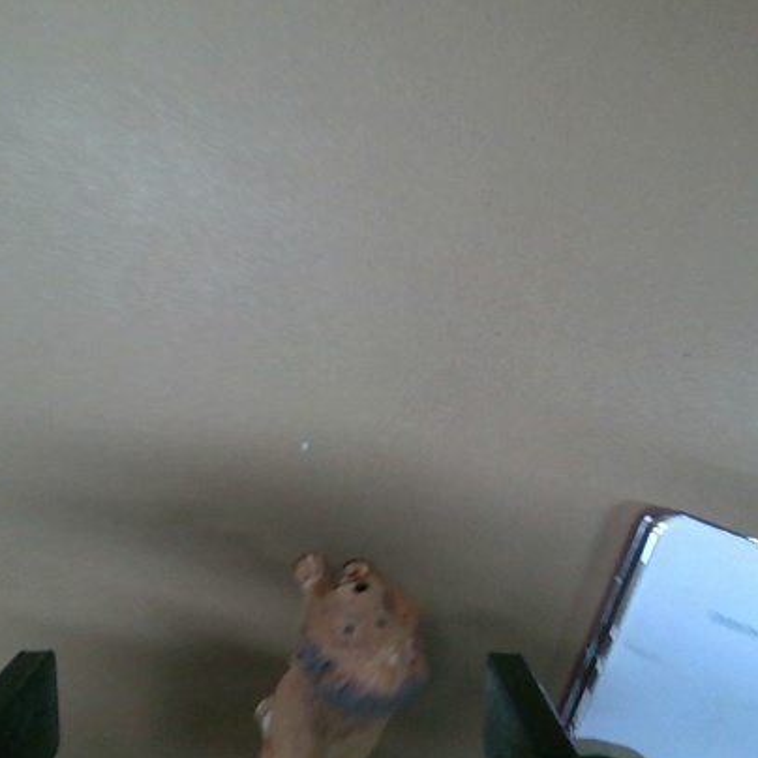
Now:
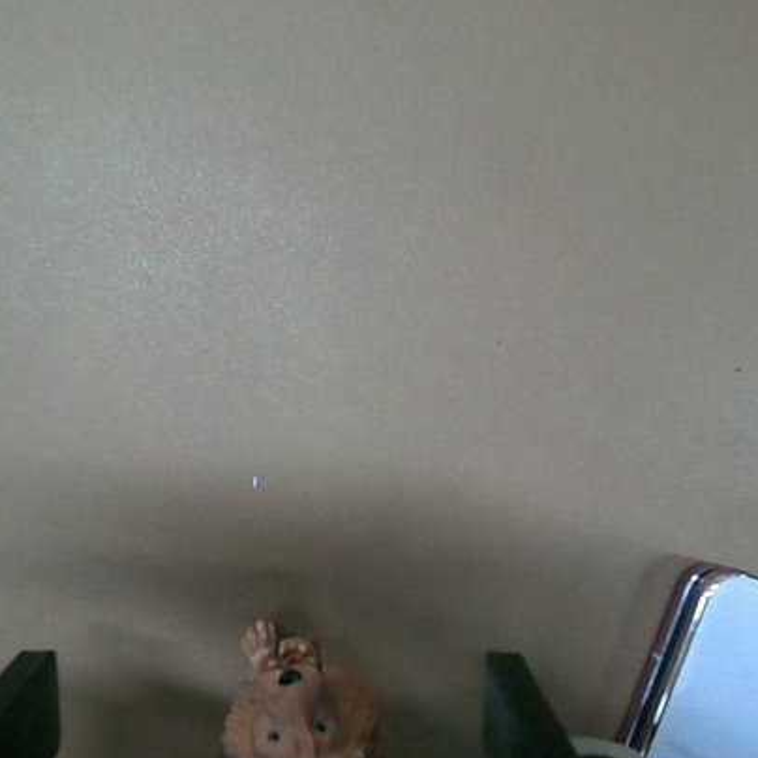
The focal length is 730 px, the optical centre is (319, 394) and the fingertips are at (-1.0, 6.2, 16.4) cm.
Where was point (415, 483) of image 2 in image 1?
[431, 446]
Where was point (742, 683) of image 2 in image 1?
[682, 598]
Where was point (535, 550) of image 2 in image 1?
[524, 498]
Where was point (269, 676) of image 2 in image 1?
[342, 589]
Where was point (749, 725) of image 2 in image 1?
[686, 628]
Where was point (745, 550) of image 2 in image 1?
[688, 497]
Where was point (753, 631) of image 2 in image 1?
[691, 558]
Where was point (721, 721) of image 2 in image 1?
[665, 626]
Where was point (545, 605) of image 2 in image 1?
[530, 540]
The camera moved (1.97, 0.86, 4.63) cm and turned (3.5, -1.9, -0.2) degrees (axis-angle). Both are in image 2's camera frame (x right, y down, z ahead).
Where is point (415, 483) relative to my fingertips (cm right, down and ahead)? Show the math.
Same point in image 1: (431, 446)
Lens distortion: small
Without the rotation = (431, 446) rotated by (-3.5, 1.9, 0.2) degrees = (456, 492)
Shift in x = 456 - 415 = 41 px
Pixels from centre = 456 - 319 = 137 px
Depth = (focal length * move right - pixels from centre * move ahead) / shift = (730 * 1.97 - 137 * 4.63) / 41 = (1438.1 - 634.31) / 41 = 803.79 / 41 = 19.6 cm
Right of the camera = (x - centre x) * depth / focal length = (415 - 319) * 19.6 / 730 = 2.6 cm
Down from the camera = (y - centre y) * depth / focal length = (483 - 394) * 19.6 / 730 = 2.4 cm
Offset = (right, down, depth) - fingertips = (2.6, 2.4, 19.6) - (-1.0, 6.2, 16.4) = (3.6, -3.8, 3.2) cm
Between the fingers? no
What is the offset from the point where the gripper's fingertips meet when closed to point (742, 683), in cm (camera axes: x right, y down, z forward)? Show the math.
Same point in image 1: (682, 598)
Lens distortion: small
Without the rotation = (682, 598) rotated by (-3.5, 1.9, 0.2) degrees = (719, 652)
Shift in y = 652 - 683 = -31 px
Pixels from centre = 652 - 394 = 258 px
Depth = (focal length * move down - pixels from centre * move ahead) / shift = (730 * 0.86 - 258 * 4.63) / (-31) = (627.8 - 1194.54) / (-31) = -566.74 / (-31) = 18.3 cm
Right of the camera: about 10.7 cm
Down from the camera: about 7.4 cm
Offset = (right, down, depth) - fingertips = (10.7, 7.4, 18.3) - (-1.0, 6.2, 16.4) = (11.7, 1.2, 1.9) cm
Between the fingers? no
